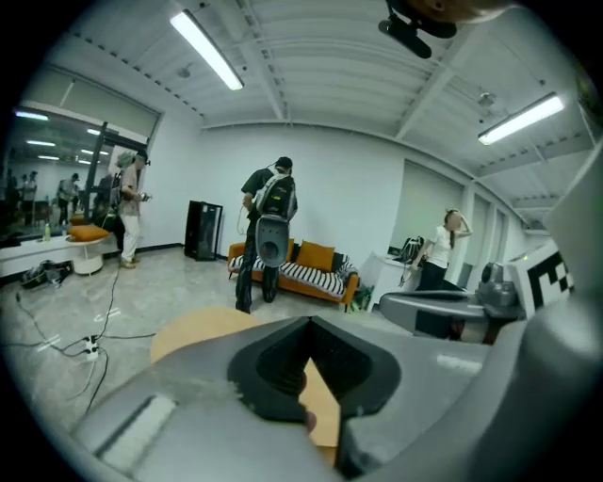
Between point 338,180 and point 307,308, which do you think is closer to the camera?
point 307,308

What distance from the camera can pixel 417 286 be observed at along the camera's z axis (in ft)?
5.049

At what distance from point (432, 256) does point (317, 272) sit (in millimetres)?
1442

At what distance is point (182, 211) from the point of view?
2.422 meters

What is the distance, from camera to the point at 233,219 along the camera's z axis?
2.326 meters

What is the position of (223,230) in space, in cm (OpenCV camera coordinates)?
(-147.1, -25.8, 237.9)

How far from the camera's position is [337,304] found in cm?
181.3

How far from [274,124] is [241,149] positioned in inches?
28.28

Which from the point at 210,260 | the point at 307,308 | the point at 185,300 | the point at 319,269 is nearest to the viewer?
the point at 185,300

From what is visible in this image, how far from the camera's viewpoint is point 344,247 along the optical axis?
2118 mm

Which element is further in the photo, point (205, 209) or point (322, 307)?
point (205, 209)

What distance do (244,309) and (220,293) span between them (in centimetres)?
44.0

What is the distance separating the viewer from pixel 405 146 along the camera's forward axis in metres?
1.748

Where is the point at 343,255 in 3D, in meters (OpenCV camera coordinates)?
(0.576, 0.169, 2.071)

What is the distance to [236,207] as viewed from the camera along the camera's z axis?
7.500 feet

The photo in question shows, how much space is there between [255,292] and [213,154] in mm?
2670

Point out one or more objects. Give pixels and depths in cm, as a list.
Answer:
- orange sofa (310,267): 194.8 cm
- table (198,332): 46.7 cm

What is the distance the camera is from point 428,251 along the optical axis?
4.640ft
